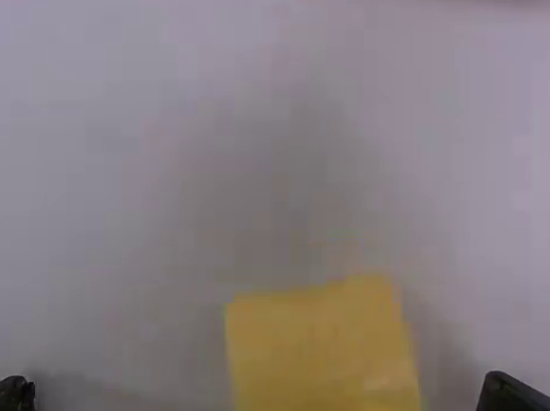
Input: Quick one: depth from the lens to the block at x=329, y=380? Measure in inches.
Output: 2.9 inches
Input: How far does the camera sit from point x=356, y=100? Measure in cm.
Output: 8.7 centimetres
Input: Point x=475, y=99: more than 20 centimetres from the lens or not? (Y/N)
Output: N
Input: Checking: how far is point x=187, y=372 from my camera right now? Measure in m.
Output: 0.093 metres
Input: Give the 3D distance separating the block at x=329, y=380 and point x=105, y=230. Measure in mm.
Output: 51 millimetres
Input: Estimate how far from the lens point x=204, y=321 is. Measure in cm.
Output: 9.2 centimetres
